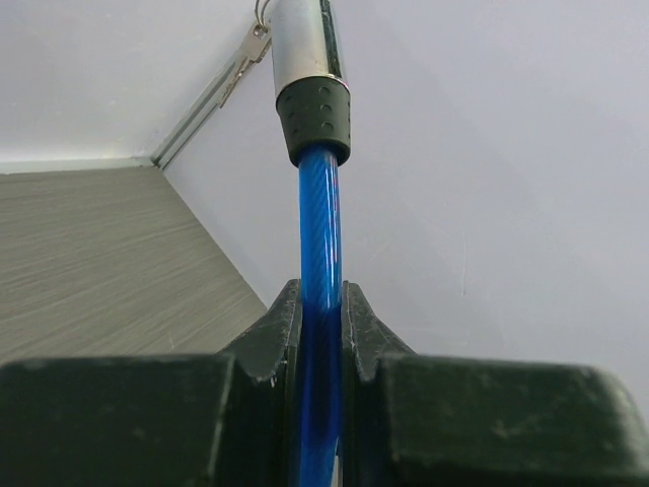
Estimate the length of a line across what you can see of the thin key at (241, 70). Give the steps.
Actual size: about 16.3 cm
Endpoints: (222, 105), (264, 29)
Size in the image = sqrt((264 - 222)^2 + (105 - 29)^2) = 87 px
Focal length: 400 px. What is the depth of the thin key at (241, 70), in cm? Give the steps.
Distance = focal length * actual size / size in the image = 400 * 16.3 / 87 = 74.9 cm
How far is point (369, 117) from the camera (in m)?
0.704
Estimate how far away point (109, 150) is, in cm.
70.4
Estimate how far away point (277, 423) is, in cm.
6.7
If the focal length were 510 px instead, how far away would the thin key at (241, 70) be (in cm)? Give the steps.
Distance = focal length * actual size / size in the image = 510 * 16.3 / 87 = 95.6 cm
